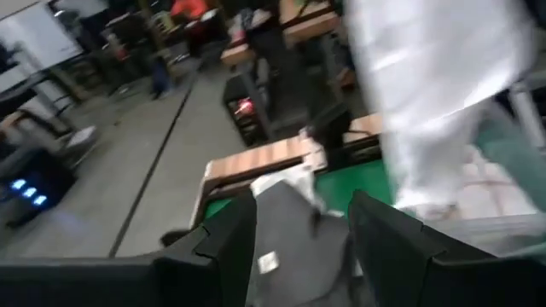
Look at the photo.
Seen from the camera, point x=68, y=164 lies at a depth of 345.7 cm.
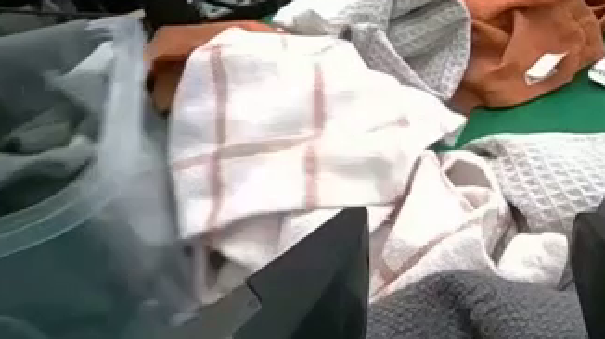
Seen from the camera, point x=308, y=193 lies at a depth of 30.0 cm.
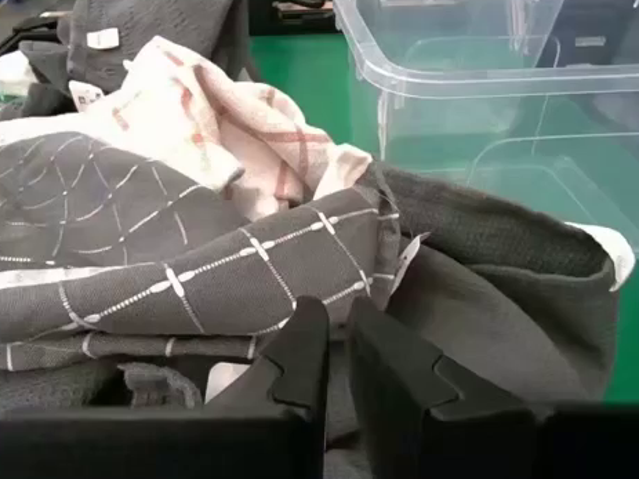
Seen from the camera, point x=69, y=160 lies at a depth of 26.0 cm.
